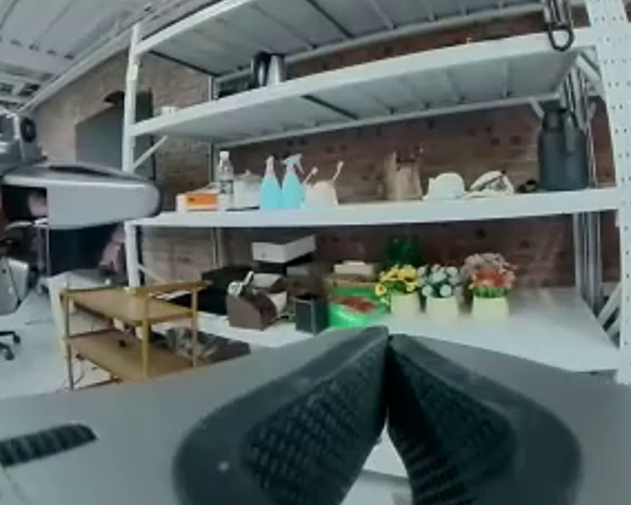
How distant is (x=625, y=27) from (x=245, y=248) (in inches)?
81.90

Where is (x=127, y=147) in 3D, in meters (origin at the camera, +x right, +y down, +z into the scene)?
(-0.953, -0.472, 1.590)

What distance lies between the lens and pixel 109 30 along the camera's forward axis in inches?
114.31

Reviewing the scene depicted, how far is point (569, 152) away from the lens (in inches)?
24.88

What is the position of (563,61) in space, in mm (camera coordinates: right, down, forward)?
(713, -535, 702)

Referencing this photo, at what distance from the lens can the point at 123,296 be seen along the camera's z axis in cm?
153.9

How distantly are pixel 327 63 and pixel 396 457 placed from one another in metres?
1.789

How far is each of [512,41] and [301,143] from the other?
1.279 meters

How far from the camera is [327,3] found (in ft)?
3.737

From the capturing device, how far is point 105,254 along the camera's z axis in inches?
10.85

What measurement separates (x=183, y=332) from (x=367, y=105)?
4.595 ft

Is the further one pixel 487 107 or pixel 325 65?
pixel 325 65

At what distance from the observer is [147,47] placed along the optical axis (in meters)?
1.455

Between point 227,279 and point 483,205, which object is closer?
point 483,205

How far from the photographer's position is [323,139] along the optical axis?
1.705 meters

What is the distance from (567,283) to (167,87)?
9.516 feet

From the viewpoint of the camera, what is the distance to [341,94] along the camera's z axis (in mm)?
1142

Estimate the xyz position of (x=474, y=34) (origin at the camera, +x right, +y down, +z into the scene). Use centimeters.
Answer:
(69.7, -97.4, 119.7)

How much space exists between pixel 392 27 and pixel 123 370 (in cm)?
186.5

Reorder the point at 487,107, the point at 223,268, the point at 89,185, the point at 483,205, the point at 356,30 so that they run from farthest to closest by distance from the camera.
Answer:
the point at 223,268 → the point at 356,30 → the point at 487,107 → the point at 483,205 → the point at 89,185

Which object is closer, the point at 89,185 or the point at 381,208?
the point at 89,185

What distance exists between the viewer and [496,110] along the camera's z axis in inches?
48.45

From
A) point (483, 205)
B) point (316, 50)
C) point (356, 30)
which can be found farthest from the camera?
point (316, 50)
